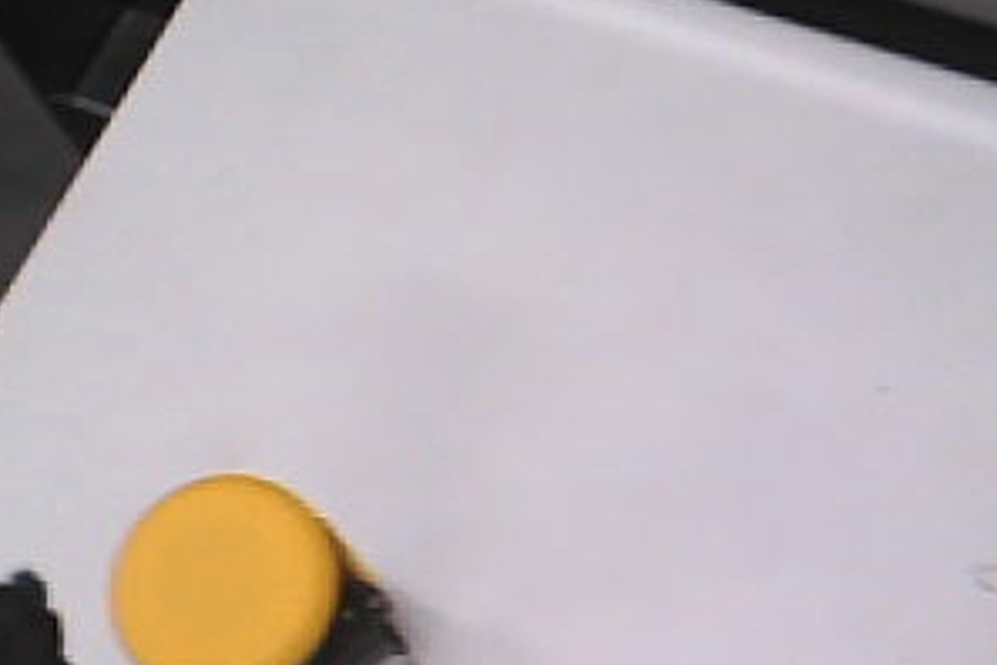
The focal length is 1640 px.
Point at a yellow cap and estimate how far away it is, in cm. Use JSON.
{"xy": [229, 572], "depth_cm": 27.4}
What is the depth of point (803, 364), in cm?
36.7
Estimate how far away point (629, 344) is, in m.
0.37
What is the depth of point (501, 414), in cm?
36.5
